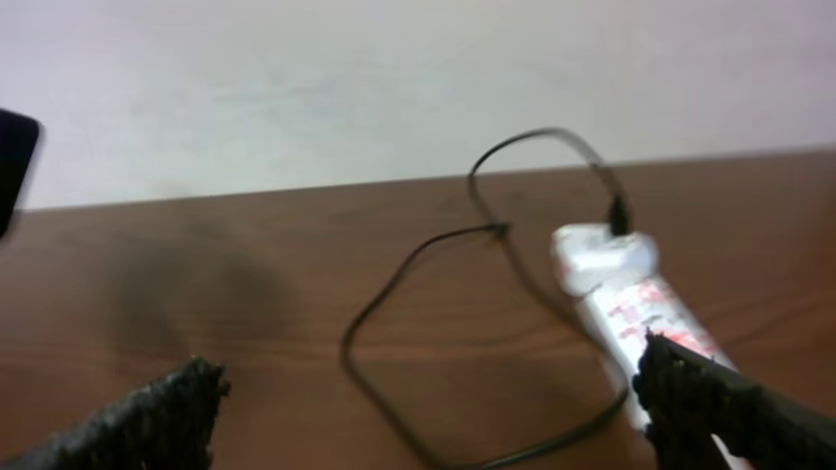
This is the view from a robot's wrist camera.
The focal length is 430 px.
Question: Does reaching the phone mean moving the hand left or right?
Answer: left

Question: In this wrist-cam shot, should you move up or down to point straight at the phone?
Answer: up

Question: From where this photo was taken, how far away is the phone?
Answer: 22.3 centimetres

